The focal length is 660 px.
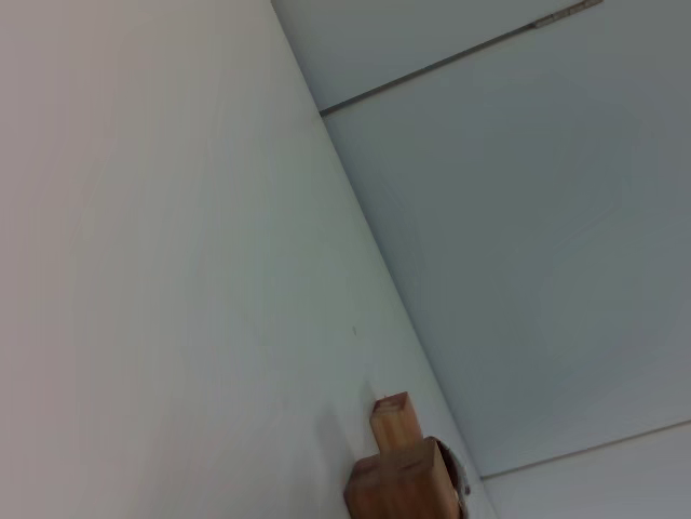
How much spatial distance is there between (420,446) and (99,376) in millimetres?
134

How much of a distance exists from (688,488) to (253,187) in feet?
1.955

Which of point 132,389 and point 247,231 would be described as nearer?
point 132,389

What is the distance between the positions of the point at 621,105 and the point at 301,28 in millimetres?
225

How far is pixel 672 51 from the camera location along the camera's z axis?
44.0 centimetres

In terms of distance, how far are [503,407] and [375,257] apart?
0.216 m

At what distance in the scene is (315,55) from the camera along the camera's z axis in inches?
17.58

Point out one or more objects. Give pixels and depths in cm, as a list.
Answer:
- blocks (398, 489): 19.1 cm

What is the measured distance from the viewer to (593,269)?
1.710 feet

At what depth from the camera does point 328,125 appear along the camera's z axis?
469 mm

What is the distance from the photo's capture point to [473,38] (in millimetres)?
439

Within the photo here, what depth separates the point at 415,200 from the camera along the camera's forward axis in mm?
498

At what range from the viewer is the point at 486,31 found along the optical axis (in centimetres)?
43.7

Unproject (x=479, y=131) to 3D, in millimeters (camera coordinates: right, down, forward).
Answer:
(101, -93, 470)

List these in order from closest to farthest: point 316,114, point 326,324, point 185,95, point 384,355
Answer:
point 185,95 → point 326,324 → point 384,355 → point 316,114

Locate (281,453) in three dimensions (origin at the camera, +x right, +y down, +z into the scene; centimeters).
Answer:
(-1.4, 4.7, 16.1)

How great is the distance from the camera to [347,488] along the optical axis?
0.200 meters

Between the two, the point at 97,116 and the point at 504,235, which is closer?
the point at 97,116
